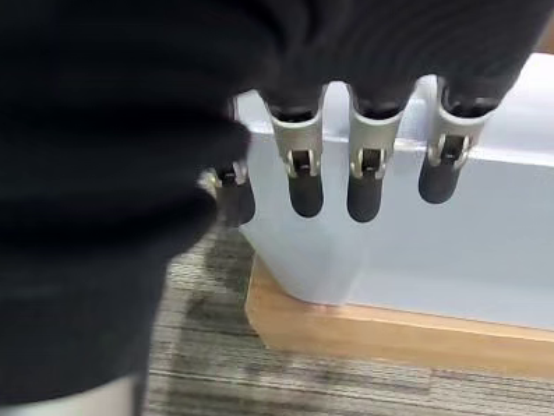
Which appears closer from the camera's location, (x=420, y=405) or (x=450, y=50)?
(x=450, y=50)

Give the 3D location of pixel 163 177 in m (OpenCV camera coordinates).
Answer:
(-0.015, -0.004, 0.063)

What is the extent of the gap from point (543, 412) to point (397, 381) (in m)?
0.200

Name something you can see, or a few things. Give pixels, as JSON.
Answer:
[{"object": "box wall", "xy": [551, 228]}]

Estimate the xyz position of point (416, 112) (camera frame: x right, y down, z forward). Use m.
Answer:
(0.052, -0.035, 0.167)

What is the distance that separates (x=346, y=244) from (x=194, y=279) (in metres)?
0.401

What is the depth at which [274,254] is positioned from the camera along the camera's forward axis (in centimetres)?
33.4

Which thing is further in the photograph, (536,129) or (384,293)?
(384,293)

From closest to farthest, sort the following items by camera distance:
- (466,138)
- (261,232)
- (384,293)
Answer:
(466,138) → (261,232) → (384,293)

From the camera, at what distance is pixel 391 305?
1.316 feet

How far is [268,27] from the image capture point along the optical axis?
0.222 feet

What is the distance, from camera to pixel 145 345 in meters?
0.071

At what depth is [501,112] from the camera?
0.151 meters

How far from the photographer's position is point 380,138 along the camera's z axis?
0.489 ft

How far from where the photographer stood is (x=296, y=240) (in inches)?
11.70

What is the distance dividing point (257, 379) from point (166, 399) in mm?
122

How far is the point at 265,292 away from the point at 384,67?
14.46 inches

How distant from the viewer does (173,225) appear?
66mm
